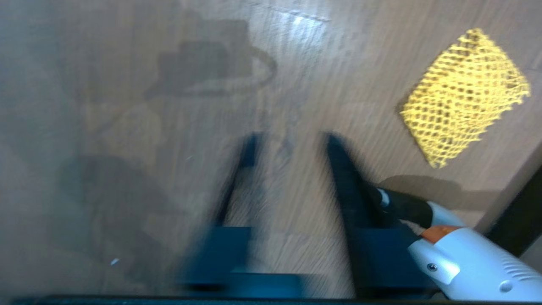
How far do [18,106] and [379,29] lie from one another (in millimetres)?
390

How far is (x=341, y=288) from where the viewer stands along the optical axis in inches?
19.73

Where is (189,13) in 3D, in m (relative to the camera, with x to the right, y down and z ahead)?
(-0.079, -0.135, 0.259)

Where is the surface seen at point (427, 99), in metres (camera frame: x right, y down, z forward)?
(0.193, -0.066, 0.331)

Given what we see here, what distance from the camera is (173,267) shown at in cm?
42.9

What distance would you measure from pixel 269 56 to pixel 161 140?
6.26 inches

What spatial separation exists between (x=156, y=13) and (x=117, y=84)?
84 millimetres

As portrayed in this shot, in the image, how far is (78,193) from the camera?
1.129 feet

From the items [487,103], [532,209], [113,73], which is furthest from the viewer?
[532,209]

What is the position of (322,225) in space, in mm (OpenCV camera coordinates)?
(78, 112, 419)

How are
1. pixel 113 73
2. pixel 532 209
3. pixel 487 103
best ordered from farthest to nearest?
pixel 532 209, pixel 487 103, pixel 113 73

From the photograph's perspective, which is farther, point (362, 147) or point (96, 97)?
point (362, 147)

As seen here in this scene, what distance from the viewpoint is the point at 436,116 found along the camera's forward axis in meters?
0.34

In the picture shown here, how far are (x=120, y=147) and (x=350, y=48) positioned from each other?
28.7 centimetres

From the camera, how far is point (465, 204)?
16.98 inches

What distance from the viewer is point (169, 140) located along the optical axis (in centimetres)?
32.2

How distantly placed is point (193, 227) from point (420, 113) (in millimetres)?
344

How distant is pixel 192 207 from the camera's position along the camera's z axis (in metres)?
0.38

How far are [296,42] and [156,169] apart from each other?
0.23m

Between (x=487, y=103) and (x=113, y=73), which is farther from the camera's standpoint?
(x=487, y=103)

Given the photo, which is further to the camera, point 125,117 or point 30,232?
point 30,232

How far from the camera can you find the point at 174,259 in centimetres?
41.9

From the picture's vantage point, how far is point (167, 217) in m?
0.38
